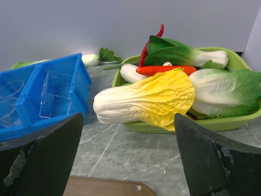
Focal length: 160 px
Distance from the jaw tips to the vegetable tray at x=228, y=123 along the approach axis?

9.0 centimetres

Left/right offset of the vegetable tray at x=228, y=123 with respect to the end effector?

right 20.1 centimetres

